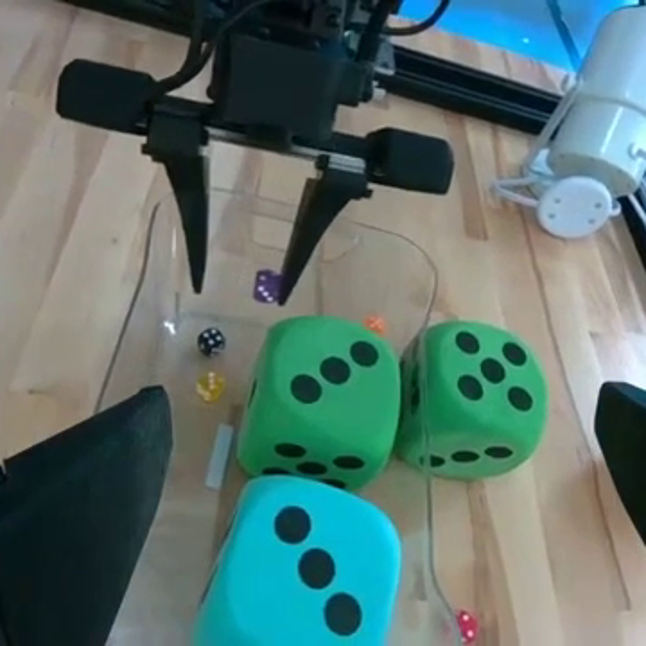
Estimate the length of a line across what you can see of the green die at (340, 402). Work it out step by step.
Physical span ≈ 8.0 cm
Endpoints: (251, 390), (398, 411)
Span in pixels = √((398 − 251)² + (411 − 390)²) = 148 px
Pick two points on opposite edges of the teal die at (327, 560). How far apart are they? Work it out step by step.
Physical span ≈ 8.2 cm
Endpoints: (218, 560), (399, 560)
Span in pixels = 399 − 218 = 181 px
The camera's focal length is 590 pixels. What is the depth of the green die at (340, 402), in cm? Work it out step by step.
Depth = focal length × physical span ÷ span in pixels = 590 × 8.0 ÷ 148 = 31.9 cm
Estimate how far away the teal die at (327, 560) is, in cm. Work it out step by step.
Depth = focal length × physical span ÷ span in pixels = 590 × 8.2 ÷ 181 = 26.7 cm
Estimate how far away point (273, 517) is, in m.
0.264
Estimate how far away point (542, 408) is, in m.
0.356
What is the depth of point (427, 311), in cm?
48.1
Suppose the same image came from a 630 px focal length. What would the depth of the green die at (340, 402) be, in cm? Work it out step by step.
Depth = focal length × physical span ÷ span in pixels = 630 × 8.0 ÷ 148 = 34.1 cm
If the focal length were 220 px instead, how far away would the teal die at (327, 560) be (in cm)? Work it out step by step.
Depth = focal length × physical span ÷ span in pixels = 220 × 8.2 ÷ 181 = 10.0 cm
